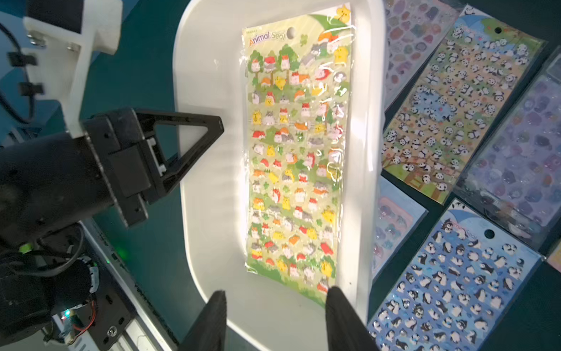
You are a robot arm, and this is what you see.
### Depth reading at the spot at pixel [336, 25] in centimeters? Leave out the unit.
17.7

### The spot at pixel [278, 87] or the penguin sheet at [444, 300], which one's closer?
spot at pixel [278, 87]

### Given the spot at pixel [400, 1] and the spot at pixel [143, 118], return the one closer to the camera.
spot at pixel [143, 118]

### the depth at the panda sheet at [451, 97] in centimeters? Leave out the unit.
31.4

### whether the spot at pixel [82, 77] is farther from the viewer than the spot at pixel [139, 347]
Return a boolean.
False

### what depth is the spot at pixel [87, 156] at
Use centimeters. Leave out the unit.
14.4

